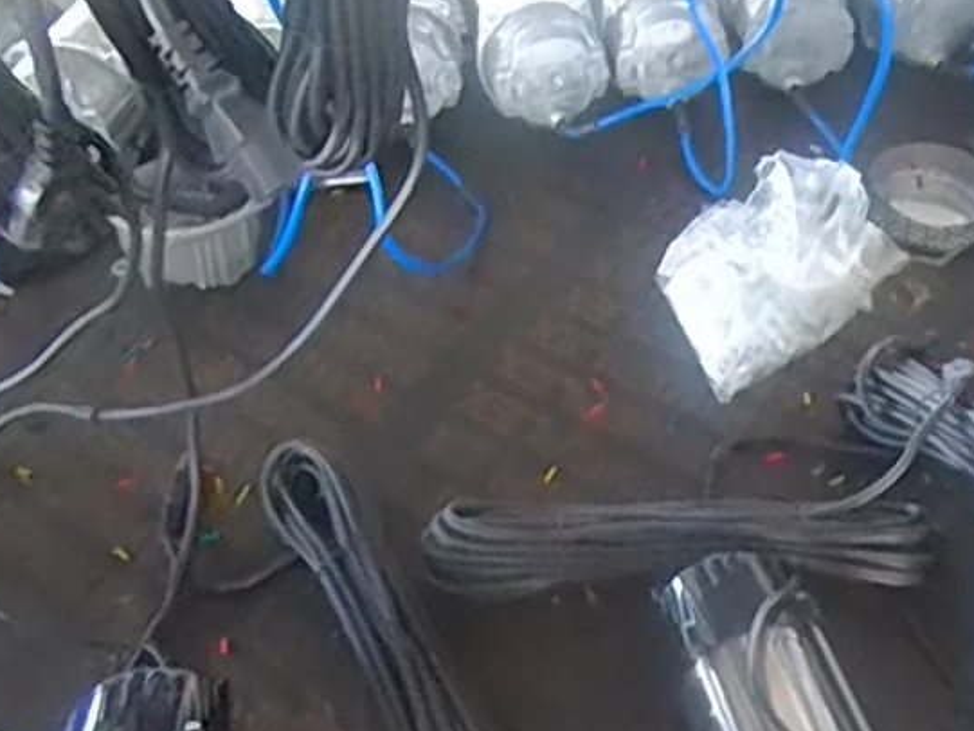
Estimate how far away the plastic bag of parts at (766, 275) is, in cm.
91.3
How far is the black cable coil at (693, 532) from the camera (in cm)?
73.2
